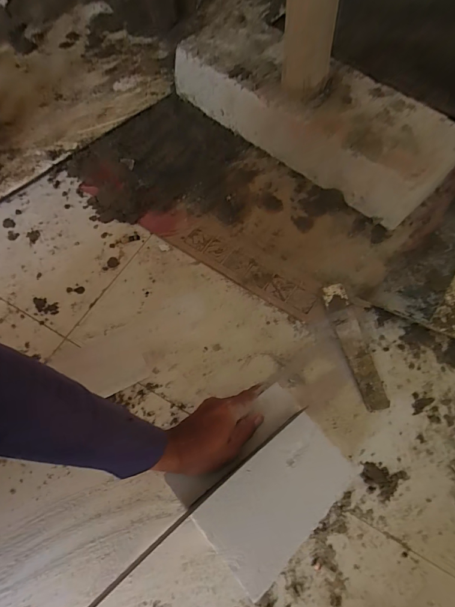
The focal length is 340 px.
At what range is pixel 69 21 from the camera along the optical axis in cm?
98.5

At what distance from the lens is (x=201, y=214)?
2.265 feet

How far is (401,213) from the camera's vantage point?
68.8 centimetres

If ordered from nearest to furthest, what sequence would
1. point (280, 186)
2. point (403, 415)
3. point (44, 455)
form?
point (44, 455) < point (403, 415) < point (280, 186)

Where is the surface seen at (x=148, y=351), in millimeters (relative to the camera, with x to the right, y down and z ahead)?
(-134, 85, 543)

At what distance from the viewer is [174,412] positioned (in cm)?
49.7

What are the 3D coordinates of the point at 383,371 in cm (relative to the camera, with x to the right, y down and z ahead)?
(24.5, 11.8, 56.1)

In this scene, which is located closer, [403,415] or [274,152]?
[403,415]

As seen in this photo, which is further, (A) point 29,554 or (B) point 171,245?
(B) point 171,245

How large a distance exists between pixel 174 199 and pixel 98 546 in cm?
61.5

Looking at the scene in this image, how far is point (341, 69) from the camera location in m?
0.778

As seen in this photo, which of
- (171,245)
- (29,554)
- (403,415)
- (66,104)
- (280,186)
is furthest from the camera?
(66,104)

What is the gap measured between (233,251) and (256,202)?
4.93 inches

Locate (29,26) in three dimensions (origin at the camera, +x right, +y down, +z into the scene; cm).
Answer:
(-51.3, -68.5, 93.3)

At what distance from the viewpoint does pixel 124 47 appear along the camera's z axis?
937mm

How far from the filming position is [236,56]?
813 millimetres

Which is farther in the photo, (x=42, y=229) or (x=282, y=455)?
(x=42, y=229)

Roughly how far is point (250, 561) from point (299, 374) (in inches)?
10.96

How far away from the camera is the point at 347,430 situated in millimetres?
507

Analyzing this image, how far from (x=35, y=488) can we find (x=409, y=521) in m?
0.525

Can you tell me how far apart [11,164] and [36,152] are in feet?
0.186

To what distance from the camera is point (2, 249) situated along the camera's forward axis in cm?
62.8

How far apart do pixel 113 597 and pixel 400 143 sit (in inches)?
32.97
